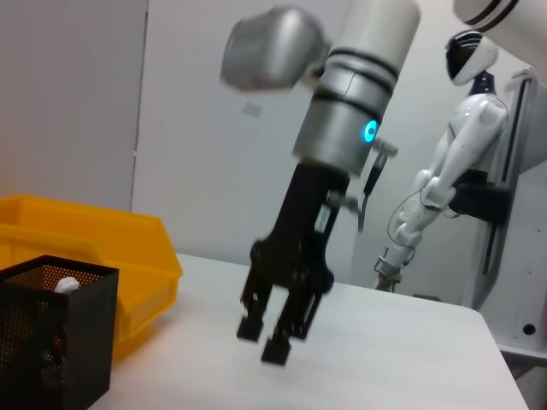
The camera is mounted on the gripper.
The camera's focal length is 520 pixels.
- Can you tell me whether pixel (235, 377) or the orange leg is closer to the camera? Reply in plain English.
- No orange leg in view, so I can't say.
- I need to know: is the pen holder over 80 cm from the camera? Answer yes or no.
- no
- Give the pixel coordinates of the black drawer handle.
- I can't find the black drawer handle in this picture.
